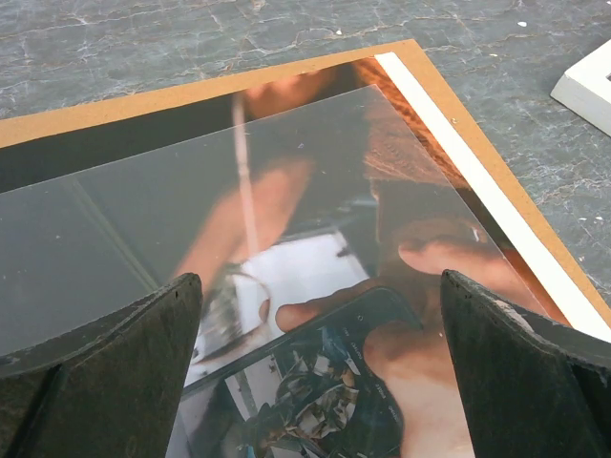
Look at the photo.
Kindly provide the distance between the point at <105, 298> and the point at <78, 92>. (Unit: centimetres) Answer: I'd say 15.9 centimetres.
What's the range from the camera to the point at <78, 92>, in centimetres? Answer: Somewhere near 28.8 centimetres.
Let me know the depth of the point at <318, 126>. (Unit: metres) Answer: 0.272 metres, roughly.
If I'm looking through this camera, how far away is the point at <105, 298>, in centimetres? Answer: That's 21.0 centimetres.
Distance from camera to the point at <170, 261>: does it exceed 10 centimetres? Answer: yes
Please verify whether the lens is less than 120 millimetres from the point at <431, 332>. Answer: no
